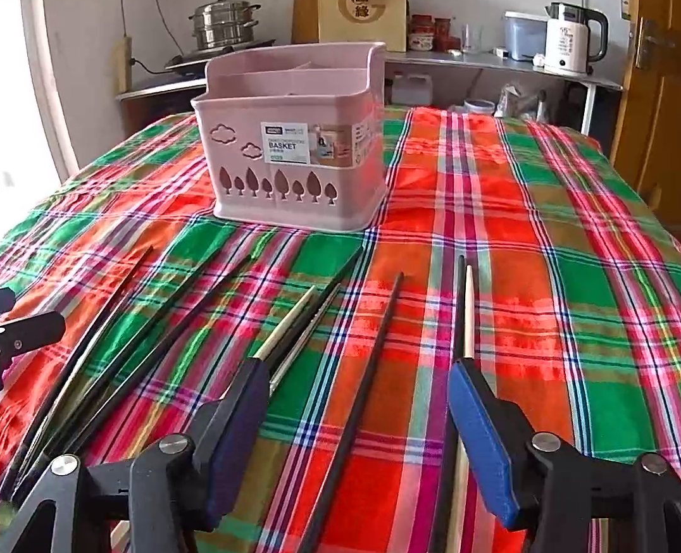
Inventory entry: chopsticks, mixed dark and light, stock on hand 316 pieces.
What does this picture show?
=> Robot gripper fingers are positioned over a plaid-covered table with scattered chopstick-like sticks and a pink basket.
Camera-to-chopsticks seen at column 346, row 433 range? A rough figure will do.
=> 172 millimetres
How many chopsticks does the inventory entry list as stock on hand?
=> 316 pieces
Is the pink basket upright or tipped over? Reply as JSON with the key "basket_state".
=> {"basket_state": "upright"}
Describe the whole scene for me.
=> A table covered with a bright plaid cloth fills most of the view, with long thin dark and light sticks spread across it and a pink plastic basket standing behind them. Black gripper parts with blue pads reach in from the bottom edge. In the background, a shelf along the wall holds a metal pot, a white and black kettle and other household items, with a wooden door on the right.
